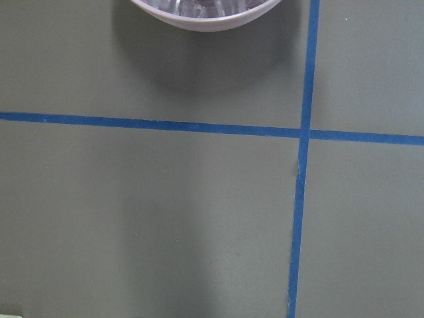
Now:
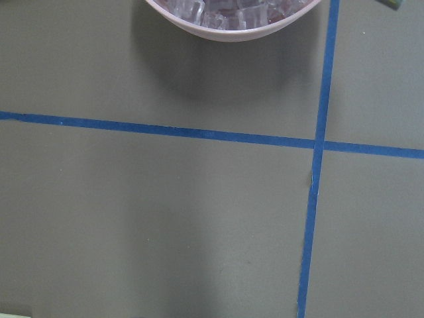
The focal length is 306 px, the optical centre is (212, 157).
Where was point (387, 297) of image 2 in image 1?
[378, 284]
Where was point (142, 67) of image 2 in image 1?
[124, 61]
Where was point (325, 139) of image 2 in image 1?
[311, 128]
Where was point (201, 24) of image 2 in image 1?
[179, 14]
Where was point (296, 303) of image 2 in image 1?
[287, 293]
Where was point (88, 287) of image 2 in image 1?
[78, 284]
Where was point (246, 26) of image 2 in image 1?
[225, 15]
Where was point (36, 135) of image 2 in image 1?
[20, 133]
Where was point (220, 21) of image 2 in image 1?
[198, 11]
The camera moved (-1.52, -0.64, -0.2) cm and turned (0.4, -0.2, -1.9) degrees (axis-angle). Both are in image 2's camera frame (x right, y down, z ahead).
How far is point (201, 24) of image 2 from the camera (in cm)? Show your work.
Match in image 1: (179, 14)
Lens distortion: small
Without the rotation = (179, 14) rotated by (-0.4, 0.2, 1.9) degrees = (185, 16)
Parallax in x = 185 − 201 = -16 px
Pixels from centre = 185 − 212 = -27 px
Depth = (focal length × move right − pixels from centre × move ahead) ÷ parallax = (306 × (-1.52) − (-27) × (-0.2)) ÷ (-16) = (-465.12 − 5.4) ÷ (-16) = -470.52 ÷ (-16) = 29.4 cm
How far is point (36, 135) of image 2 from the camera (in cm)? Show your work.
Match in image 1: (20, 133)
Lens distortion: small
Without the rotation = (20, 133) rotated by (-0.4, 0.2, 1.9) degrees = (22, 129)
Parallax in x = 22 − 36 = -14 px
Pixels from centre = 22 − 212 = -190 px
Depth = (focal length × move right − pixels from centre × move ahead) ÷ parallax = (306 × (-1.52) − (-190) × (-0.2)) ÷ (-14) = (-465.12 − 38) ÷ (-14) = -503.12 ÷ (-14) = 35.9 cm
